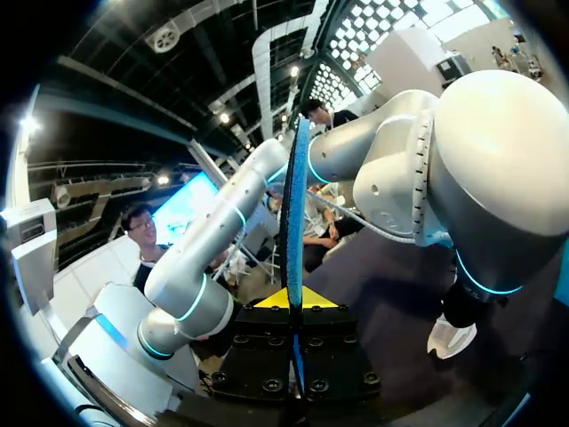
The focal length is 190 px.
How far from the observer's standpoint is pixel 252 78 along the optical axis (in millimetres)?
4393

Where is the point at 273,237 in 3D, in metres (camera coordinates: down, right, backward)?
(0.309, -0.400, -3.129)

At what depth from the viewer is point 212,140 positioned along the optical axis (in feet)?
21.22

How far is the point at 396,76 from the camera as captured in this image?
371.1cm

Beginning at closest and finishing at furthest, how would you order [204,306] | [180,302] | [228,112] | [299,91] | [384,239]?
[180,302] < [204,306] < [384,239] < [228,112] < [299,91]

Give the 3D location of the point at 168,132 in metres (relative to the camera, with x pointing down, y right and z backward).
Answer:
(-2.581, -3.874, -4.221)

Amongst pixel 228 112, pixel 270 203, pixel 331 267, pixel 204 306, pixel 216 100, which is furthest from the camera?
pixel 228 112

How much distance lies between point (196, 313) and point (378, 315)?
525 mm

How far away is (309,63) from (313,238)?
6.41 metres

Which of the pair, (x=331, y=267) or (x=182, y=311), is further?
(x=331, y=267)

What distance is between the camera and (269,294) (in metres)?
2.78

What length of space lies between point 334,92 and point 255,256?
6.63 meters

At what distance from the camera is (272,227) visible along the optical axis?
336.4 cm

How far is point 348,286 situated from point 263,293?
2.54 m

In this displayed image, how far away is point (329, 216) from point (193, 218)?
1.37 meters

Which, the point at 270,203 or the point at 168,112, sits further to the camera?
the point at 168,112

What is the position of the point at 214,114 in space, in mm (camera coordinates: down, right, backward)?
(-3639, -2873, -5339)

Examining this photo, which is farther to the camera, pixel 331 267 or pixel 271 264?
pixel 271 264

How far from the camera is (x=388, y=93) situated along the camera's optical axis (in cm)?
460.6

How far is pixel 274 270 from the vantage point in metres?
3.26

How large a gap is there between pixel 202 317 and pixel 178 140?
6378 millimetres

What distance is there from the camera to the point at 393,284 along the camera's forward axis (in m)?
0.57

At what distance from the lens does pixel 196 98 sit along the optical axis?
4111mm
